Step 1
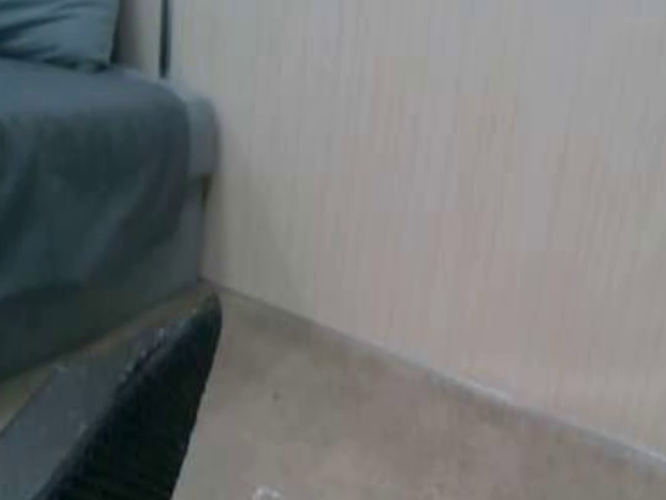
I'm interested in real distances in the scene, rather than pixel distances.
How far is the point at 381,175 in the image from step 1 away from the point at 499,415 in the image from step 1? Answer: approx. 372 millimetres
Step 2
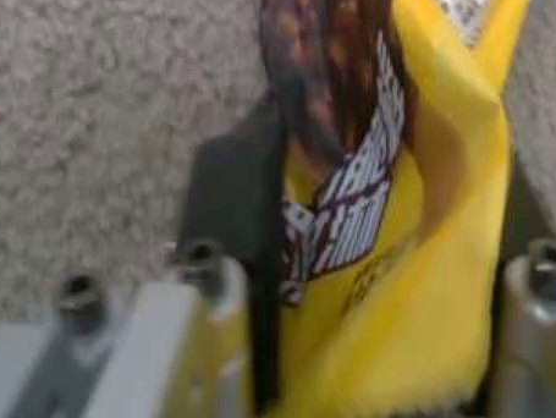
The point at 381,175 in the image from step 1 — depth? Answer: approx. 1053 millimetres
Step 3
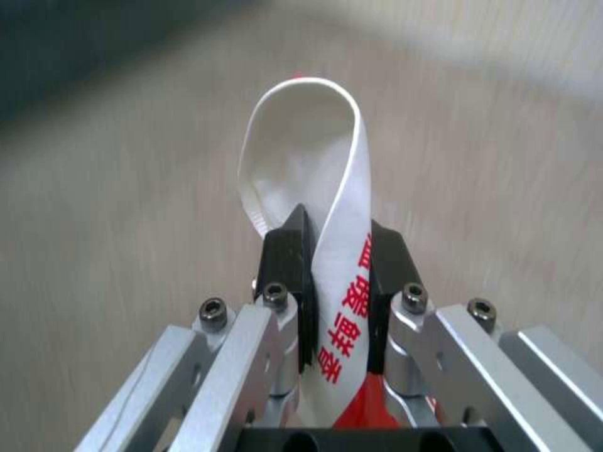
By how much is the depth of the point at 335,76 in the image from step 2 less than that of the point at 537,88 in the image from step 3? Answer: 112 millimetres
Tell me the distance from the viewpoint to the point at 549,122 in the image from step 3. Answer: approx. 213 millimetres
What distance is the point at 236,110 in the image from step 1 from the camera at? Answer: approx. 1160 millimetres
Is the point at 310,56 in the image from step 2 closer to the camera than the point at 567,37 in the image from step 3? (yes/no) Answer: yes
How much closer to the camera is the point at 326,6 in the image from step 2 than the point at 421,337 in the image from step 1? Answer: 963 millimetres
